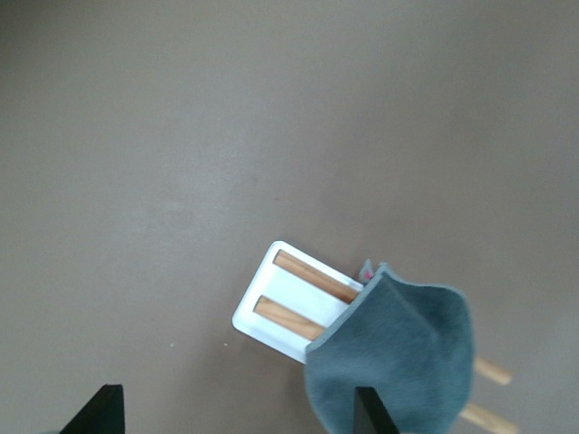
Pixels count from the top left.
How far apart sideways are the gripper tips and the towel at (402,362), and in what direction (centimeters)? 11.2 centimeters to the right
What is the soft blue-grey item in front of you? It is a piece of cloth, like a small towel or washcloth.
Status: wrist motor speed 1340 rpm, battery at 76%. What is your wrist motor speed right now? My wrist motor speed is 1340 rpm.
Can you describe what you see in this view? I see a plain grey-brown surface that is mostly empty. Towards the lower right, a blue-grey cloth is draped over a white object with two wooden strips, and wooden ends stick out on the far side of the cloth. Two dark gripper fingers show at the bottom edge.
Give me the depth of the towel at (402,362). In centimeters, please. 29.0 centimeters
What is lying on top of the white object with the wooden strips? A blue-grey cloth.
